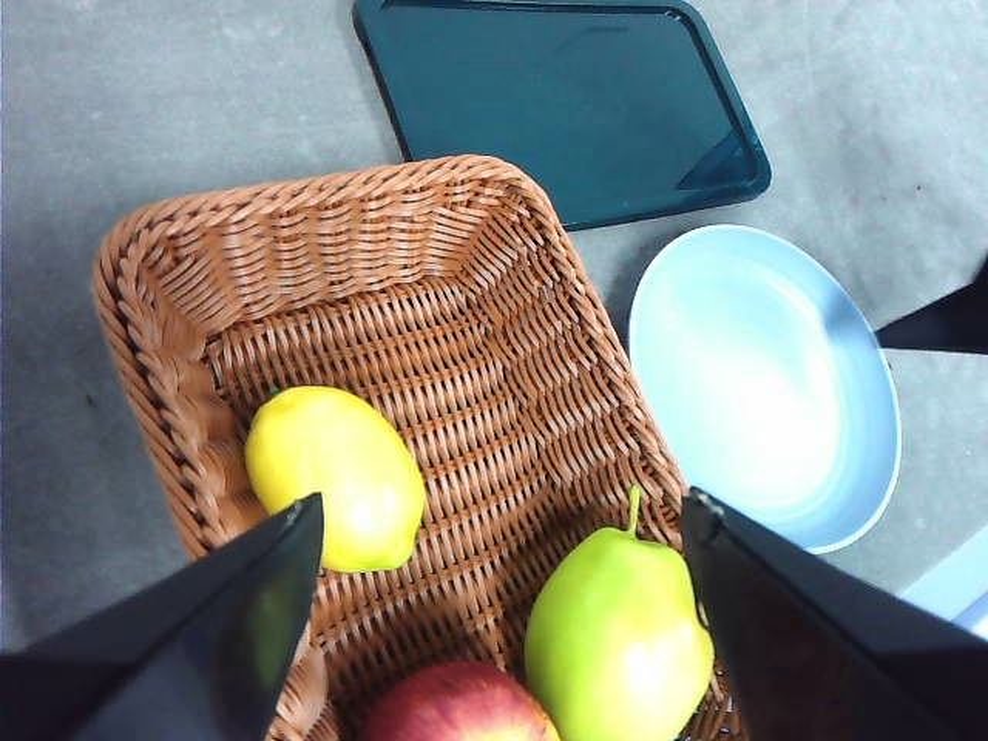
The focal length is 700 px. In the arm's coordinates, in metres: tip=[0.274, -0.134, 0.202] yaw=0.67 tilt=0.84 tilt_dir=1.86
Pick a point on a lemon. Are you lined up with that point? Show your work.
Lemon: pixel (335, 477)
Spot straight below the gripper: (334, 603)
Gap right in the picture ≈ -0.012 m
Gap up in the picture ≈ 0.038 m
Picture right, in the arm's axes = (cos(yaw), sin(yaw)) = (cos(0.67), sin(0.67)) = (0.784, 0.621)
Picture up, in the arm's axes = (-sin(yaw), cos(yaw)) = (-0.621, 0.784)
Move = gap right × picture right + gap up × picture up = -0.012 × (0.784, 0.621) + 0.038 × (-0.621, 0.784) = (-0.033, 0.022) m
Target = tip + move = (0.274, -0.134) + (-0.033, 0.022) = (0.241, -0.112) m
Length of the move = √((-0.033)² + 0.022²) = 0.040 m
Lined up (within 0.02 m)? 0.040 ≥ 0.02, so no
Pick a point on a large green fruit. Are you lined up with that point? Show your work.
Large green fruit: pixel (618, 639)
Spot straight below the gripper: (334, 603)
Gap right in the picture ≈ 0.097 m
Gap up in the picture ≈ -0.016 m
Picture right, in the arm's axes = (cos(yaw), sin(yaw)) = (cos(0.67), sin(0.67)) = (0.784, 0.621)
Picture up, in the arm's axes = (-sin(yaw), cos(yaw)) = (-0.621, 0.784)
Move = gap right × picture right + gap up × picture up = 0.097 × (0.784, 0.621) + (-0.016) × (-0.621, 0.784) = (0.086, 0.048) m
Target = tip + move = (0.274, -0.134) + (0.086, 0.048) = (0.360, -0.086) m
Length of the move = √(0.086² + 0.048²) = 0.098 m
Lined up (within 0.02 m)? 0.098 ≥ 0.02, so no
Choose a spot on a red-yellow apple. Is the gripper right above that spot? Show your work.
Red-yellow apple: pixel (456, 712)
Spot straight below the gripper: (334, 603)
Gap right in the picture ≈ 0.034 m
Gap up in the picture ≈ -0.040 m
Picture right, in the arm's axes = (cos(yaw), sin(yaw)) = (cos(0.67), sin(0.67)) = (0.784, 0.621)
Picture up, in the arm's axes = (-sin(yaw), cos(yaw)) = (-0.621, 0.784)
Move = gap right × picture right + gap up × picture up = 0.034 × (0.784, 0.621) + (-0.040) × (-0.621, 0.784) = (0.051, -0.010) m
Target = tip + move = (0.274, -0.134) + (0.051, -0.010) = (0.325, -0.144) m
Length of the move = √(0.051² + (-0.010)²) = 0.052 m
Lined up (within 0.02 m)? 0.052 ≥ 0.02, so no
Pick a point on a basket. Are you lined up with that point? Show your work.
Basket: pixel (141, 309)
Spot straight below the gripper: (334, 603)
Gap right in the picture ≈ -0.085 m
Gap up in the picture ≈ 0.090 m
Picture right, in the arm's axes = (cos(yaw), sin(yaw)) = (cos(0.67), sin(0.67)) = (0.784, 0.621)
Picture up, in the arm's axes = (-sin(yaw), cos(yaw)) = (-0.621, 0.784)
Move = gap right × picture right + gap up × picture up = -0.085 × (0.784, 0.621) + 0.090 × (-0.621, 0.784) = (-0.123, 0.018) m
Target = tip + move = (0.274, -0.134) + (-0.123, 0.018) = (0.151, -0.116) m
Length of the move = √((-0.123)² + 0.018²) = 0.124 m
Lined up (within 0.02 m)? 0.124 ≥ 0.02, so no
